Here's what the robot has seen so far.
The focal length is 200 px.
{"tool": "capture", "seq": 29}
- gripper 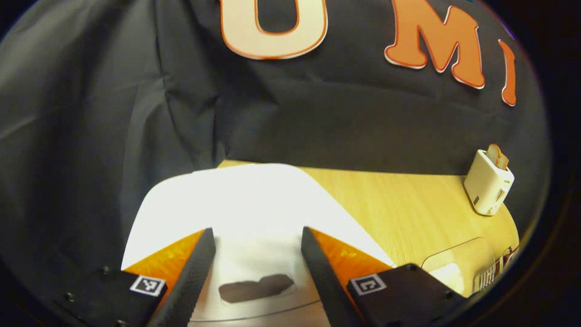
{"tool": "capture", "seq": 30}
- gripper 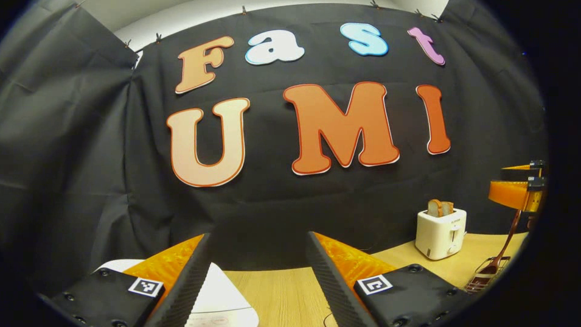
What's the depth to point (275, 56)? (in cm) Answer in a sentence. Along the camera's viewing axis, point (275, 56) is 64.8 cm out.
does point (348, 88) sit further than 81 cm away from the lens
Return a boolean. false
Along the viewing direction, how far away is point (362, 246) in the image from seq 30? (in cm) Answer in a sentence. Along the camera's viewing axis, point (362, 246) in the image from seq 30 is 62.0 cm out.
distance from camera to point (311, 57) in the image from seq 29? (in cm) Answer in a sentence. The distance from the camera to point (311, 57) in the image from seq 29 is 42.1 cm.
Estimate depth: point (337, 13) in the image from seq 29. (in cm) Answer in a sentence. From the lens, point (337, 13) in the image from seq 29 is about 32.7 cm away.
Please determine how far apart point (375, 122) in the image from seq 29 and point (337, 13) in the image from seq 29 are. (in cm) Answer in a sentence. Measured in 3D, the distance from point (375, 122) in the image from seq 29 to point (337, 13) in the image from seq 29 is 34.9 cm.
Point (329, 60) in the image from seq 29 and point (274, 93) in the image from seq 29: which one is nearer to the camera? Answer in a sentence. Between point (274, 93) in the image from seq 29 and point (329, 60) in the image from seq 29, the nearer to the camera turns out to be point (329, 60) in the image from seq 29.
